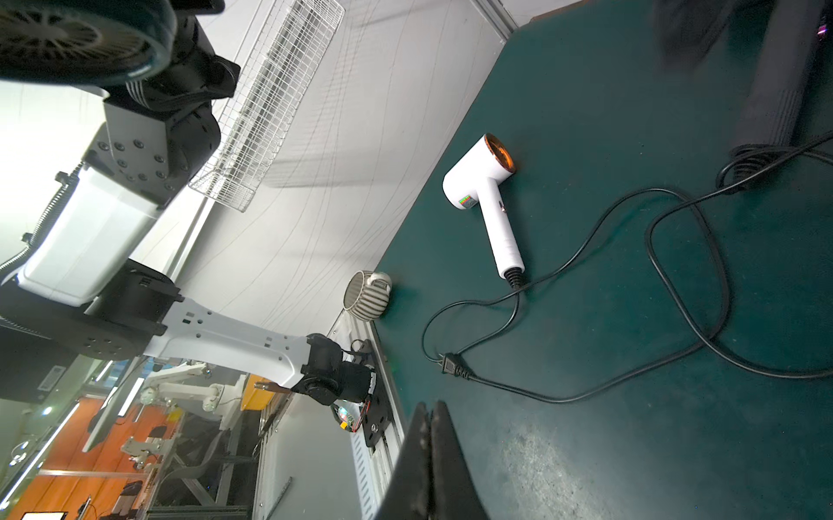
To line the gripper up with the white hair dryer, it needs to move 0.089 m right.
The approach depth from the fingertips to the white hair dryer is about 0.419 m.
